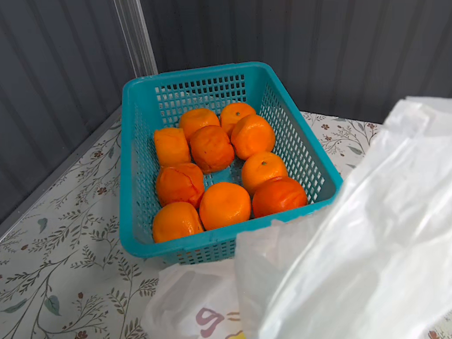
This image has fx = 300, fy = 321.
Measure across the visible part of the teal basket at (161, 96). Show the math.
Actual span ≈ 26.2 cm
Edge pixels: (121, 176), (323, 149)
Span in pixels = √((323 - 121)² + (176 - 149)²) = 204 px
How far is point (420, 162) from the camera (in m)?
0.069
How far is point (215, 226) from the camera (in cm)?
39.2
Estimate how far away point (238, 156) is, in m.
0.503
